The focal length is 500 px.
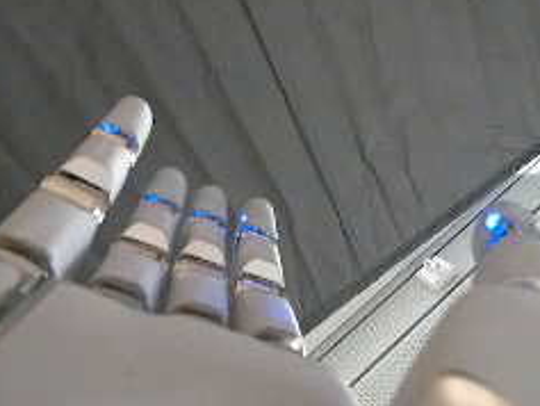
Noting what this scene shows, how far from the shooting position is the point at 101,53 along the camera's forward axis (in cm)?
67.2

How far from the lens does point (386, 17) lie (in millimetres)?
839

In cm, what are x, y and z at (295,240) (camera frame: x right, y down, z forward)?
(4.6, 6.1, 89.5)

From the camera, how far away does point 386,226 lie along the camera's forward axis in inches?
38.01

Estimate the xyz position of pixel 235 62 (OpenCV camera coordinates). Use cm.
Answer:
(-5.0, -19.5, 75.5)

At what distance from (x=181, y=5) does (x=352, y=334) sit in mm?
1506

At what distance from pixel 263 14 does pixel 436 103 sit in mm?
379

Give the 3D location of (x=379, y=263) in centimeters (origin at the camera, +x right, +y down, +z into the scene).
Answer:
(21.7, 10.9, 98.6)

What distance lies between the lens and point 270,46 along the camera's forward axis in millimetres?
771

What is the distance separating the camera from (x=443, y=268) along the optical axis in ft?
6.533

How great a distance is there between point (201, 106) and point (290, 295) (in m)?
0.365

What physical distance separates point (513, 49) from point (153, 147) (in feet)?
2.344

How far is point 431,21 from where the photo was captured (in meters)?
0.876

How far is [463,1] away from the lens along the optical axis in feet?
2.915

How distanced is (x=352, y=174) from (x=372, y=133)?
0.077m

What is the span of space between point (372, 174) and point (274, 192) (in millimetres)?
197

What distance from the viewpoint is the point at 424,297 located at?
1916 millimetres

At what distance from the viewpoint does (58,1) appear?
2.067ft
